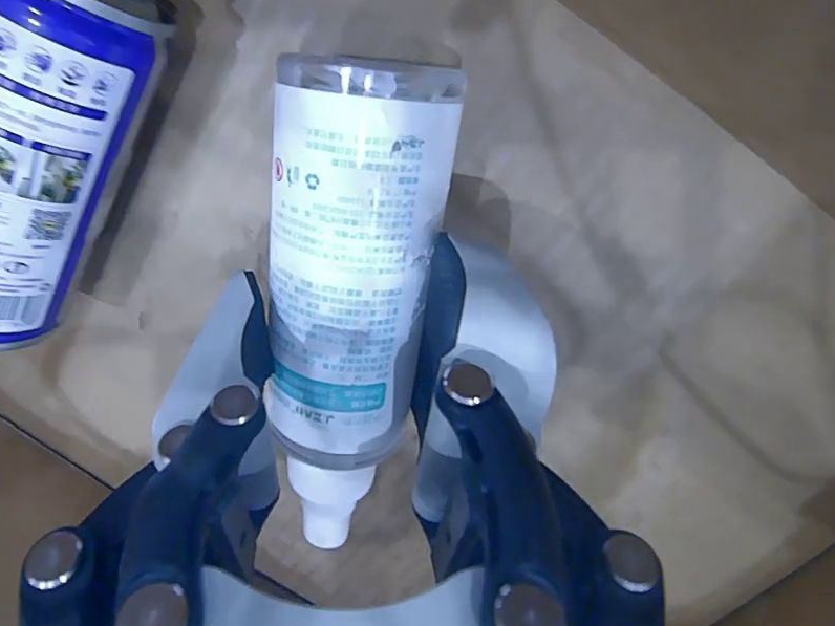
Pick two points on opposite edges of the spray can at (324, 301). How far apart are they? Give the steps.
True span: about 3.5 cm
Endpoints: (270, 296), (421, 310)
Span in the image = sqrt((421 - 270)^2 + (310 - 296)^2) = 152 px
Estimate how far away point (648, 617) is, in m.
0.06
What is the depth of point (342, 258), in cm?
11.1
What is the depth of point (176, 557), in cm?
6.4
